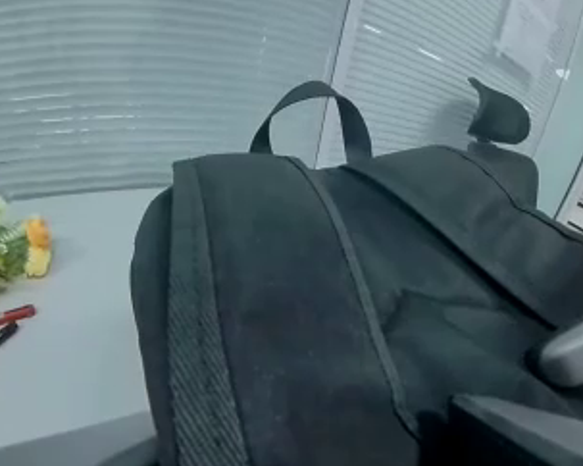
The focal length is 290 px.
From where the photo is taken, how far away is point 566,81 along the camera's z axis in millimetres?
911

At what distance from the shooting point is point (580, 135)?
122.1cm

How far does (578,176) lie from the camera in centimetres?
140.0

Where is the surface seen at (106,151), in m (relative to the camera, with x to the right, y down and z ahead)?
(-0.357, -0.159, 0.525)

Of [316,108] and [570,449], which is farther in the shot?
[316,108]

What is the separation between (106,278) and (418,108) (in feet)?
2.67

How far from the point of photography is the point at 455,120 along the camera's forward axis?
31.67 inches

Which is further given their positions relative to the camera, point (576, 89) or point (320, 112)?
point (576, 89)

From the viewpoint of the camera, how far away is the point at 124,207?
0.49 m

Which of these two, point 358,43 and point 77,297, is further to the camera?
point 358,43

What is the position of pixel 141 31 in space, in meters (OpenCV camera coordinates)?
(-0.276, -0.356, 0.453)

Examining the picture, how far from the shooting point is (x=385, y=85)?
0.67 m

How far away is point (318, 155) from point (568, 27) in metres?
1.25

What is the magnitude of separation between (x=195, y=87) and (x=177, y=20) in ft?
0.42

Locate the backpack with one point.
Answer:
[304,328]

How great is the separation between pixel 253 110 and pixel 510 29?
0.87 metres

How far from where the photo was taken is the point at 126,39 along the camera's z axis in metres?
0.45

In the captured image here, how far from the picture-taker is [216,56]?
522 mm
